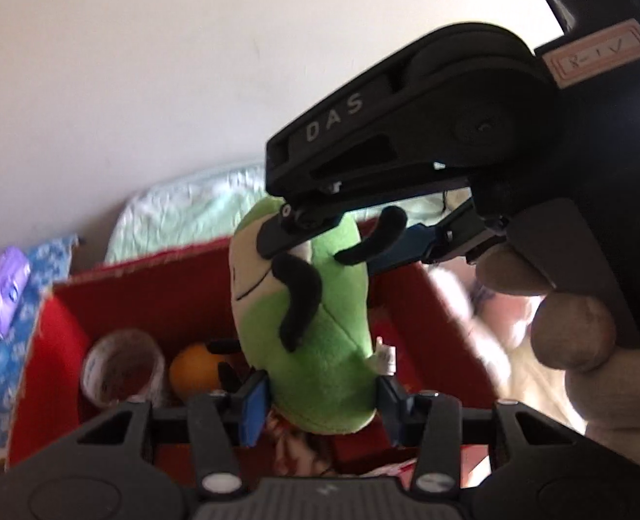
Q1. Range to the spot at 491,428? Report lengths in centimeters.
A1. Close to 8.4 centimeters.

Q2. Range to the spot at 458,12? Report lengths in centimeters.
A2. Close to 52.3 centimeters.

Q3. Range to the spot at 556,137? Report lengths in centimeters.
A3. Close to 7.2 centimeters.

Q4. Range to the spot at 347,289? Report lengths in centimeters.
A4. Close to 14.4 centimeters.

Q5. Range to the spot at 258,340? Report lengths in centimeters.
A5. Close to 13.4 centimeters.

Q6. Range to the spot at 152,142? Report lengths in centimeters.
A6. Close to 56.1 centimeters.

